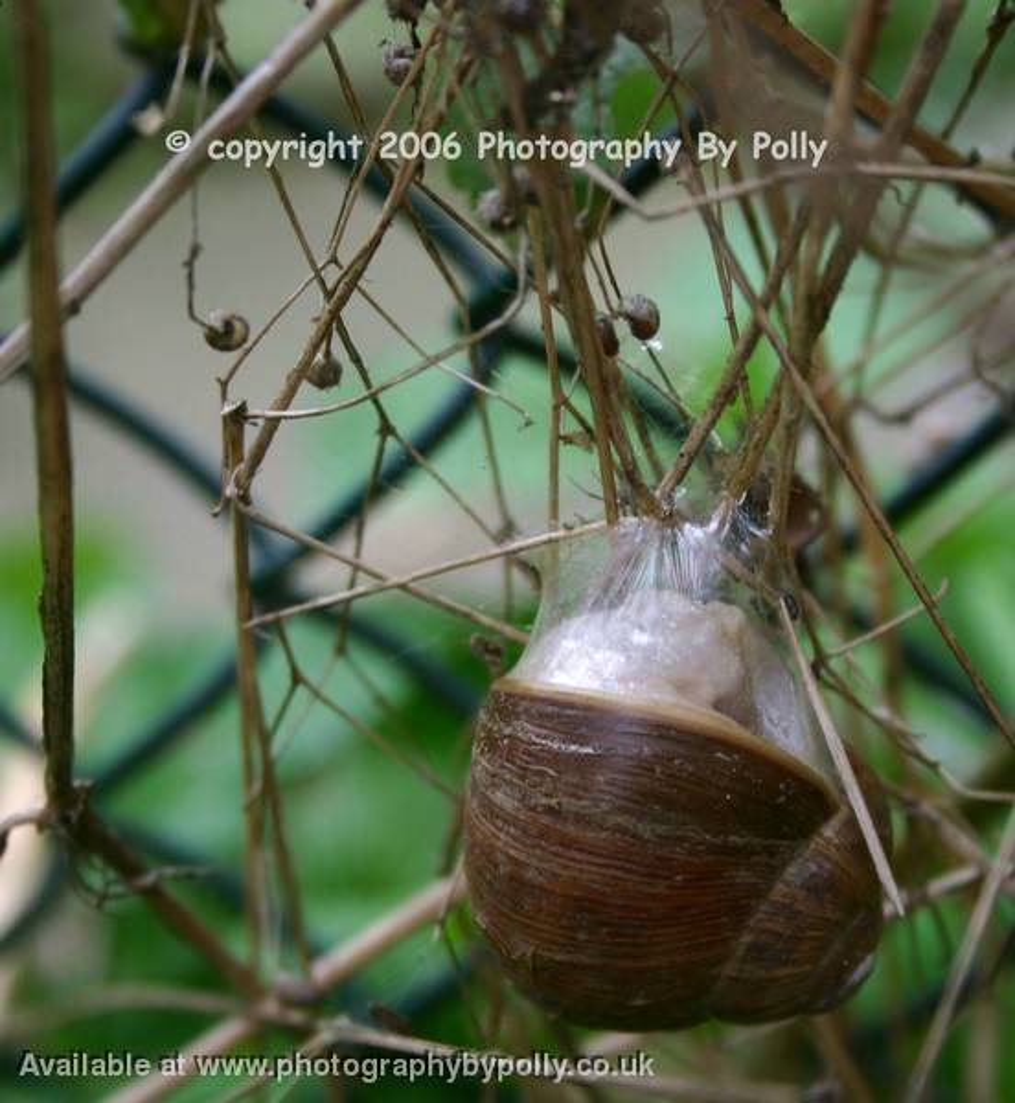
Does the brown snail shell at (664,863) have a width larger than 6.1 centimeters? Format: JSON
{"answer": false}
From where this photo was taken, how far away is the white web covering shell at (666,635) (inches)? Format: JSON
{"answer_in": 6.3}
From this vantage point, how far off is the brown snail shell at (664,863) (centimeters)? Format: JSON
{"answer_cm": 15.1}
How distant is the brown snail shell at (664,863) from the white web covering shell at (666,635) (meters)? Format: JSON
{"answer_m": 0.017}
